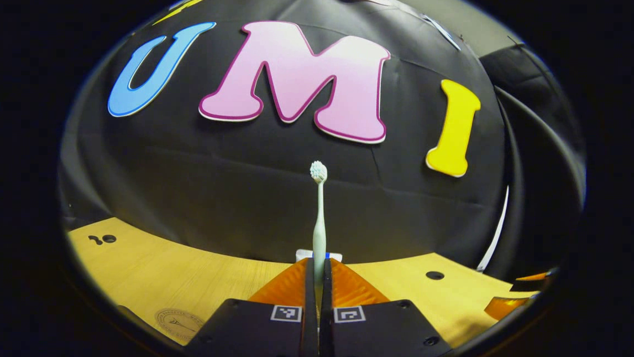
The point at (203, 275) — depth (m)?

0.242 m

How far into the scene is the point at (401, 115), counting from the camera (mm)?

341 mm

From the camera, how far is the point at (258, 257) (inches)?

13.6 in

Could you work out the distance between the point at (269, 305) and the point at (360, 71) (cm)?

43.1 cm

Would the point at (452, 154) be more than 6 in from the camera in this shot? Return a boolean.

True

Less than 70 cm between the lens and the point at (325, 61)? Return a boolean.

True

